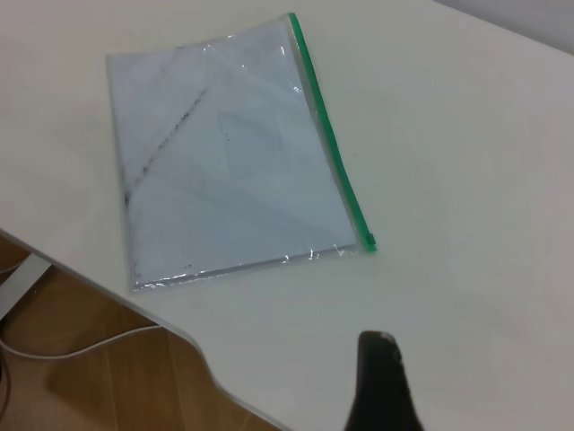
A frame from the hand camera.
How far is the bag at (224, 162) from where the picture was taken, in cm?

Somewhere near 59.0 centimeters.

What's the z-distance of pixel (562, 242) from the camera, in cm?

Roughly 56.3 centimeters from the viewpoint.

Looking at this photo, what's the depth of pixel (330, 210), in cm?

I'd say 56.5 centimeters.

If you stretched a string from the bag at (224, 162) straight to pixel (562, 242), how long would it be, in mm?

About 360 millimeters.

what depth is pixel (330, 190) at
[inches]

It's roughly 22.8 inches from the lens.

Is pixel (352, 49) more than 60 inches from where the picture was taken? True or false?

False.

